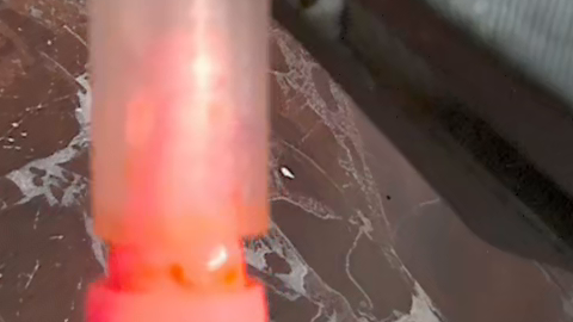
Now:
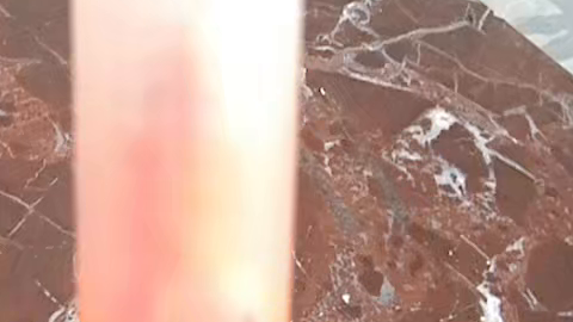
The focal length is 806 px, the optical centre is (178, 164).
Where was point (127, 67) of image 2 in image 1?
moved
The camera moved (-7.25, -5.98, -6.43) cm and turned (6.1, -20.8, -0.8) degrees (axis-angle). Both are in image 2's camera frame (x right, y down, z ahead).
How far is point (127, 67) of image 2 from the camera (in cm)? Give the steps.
Same point in image 1: it moved, so can't triangulate
Depth by eye ≈ 5.1 cm
